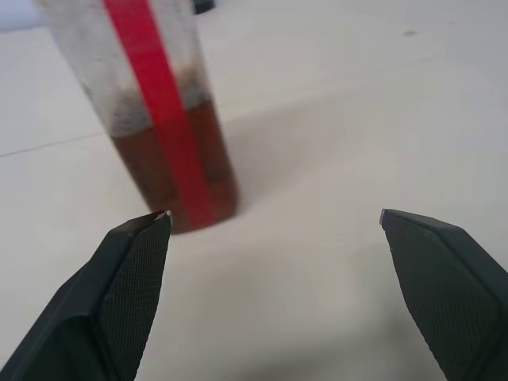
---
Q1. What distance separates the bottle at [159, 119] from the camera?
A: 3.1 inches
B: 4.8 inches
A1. B: 4.8 inches

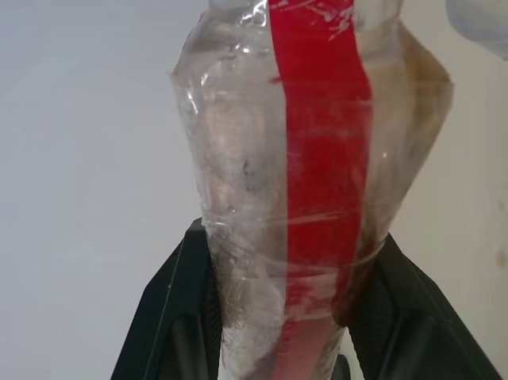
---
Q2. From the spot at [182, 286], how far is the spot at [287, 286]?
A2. 0.9 inches

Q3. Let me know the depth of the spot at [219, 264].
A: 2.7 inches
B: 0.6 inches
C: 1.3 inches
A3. A: 2.7 inches

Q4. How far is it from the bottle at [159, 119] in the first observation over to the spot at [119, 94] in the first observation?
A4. 0.7 inches

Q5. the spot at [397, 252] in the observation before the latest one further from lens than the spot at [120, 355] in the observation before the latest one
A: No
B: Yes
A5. B: Yes

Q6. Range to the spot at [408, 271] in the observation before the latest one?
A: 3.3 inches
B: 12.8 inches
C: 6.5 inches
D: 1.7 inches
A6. A: 3.3 inches

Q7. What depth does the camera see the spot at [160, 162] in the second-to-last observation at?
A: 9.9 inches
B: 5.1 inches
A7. B: 5.1 inches

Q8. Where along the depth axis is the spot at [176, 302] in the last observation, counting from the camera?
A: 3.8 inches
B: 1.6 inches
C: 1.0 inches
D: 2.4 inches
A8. D: 2.4 inches

